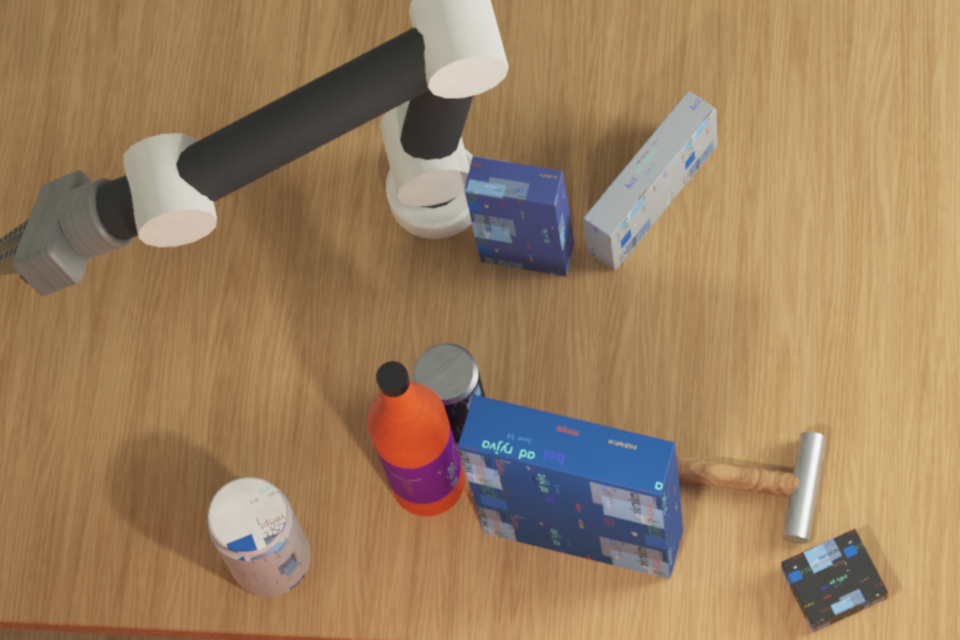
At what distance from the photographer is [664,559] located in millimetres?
2787

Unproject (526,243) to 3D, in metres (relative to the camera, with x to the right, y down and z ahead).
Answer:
(0.048, -0.079, 2.920)

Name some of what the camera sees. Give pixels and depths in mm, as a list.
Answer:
- bottle (415, 443): 2714 mm

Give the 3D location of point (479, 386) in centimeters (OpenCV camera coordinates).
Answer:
(-0.1, 6.6, 284.0)

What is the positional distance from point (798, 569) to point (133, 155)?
30.33 inches

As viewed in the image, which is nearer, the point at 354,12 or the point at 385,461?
the point at 385,461

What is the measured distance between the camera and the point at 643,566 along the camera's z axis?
2830mm

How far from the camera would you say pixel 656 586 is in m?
2.846

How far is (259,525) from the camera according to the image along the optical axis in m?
2.753

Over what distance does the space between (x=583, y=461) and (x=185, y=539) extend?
19.70 inches

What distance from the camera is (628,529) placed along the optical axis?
2.729 meters

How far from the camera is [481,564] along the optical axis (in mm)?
2872

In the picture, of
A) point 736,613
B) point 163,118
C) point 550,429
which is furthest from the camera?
point 163,118

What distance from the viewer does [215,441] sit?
9.675 ft

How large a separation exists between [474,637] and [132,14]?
32.13 inches

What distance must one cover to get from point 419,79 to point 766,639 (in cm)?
65.1

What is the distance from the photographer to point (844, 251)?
2.962 metres
